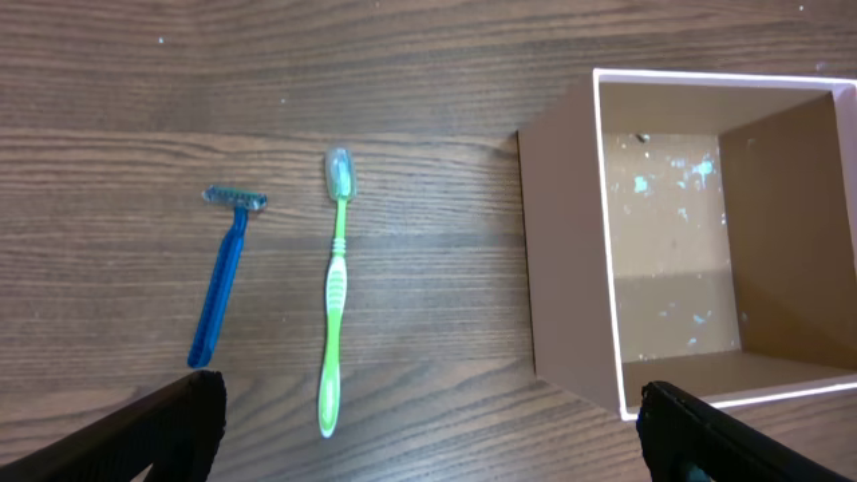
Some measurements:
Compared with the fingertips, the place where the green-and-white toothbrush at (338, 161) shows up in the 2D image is higher.
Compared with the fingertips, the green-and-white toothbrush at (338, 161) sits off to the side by 59 millimetres to the left.
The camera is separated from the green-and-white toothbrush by 281 millimetres.
